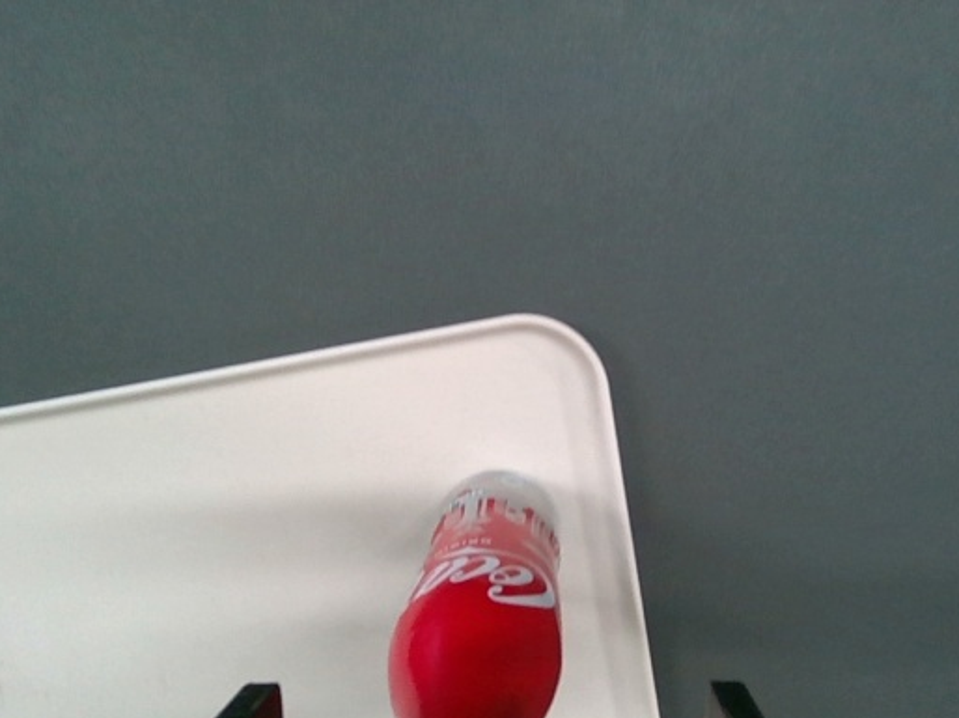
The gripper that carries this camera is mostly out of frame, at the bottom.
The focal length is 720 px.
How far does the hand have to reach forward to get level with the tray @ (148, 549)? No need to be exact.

Roughly 16 cm.

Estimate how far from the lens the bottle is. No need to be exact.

Estimated at 18 cm.

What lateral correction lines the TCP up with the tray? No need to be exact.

Maybe 16 cm left.

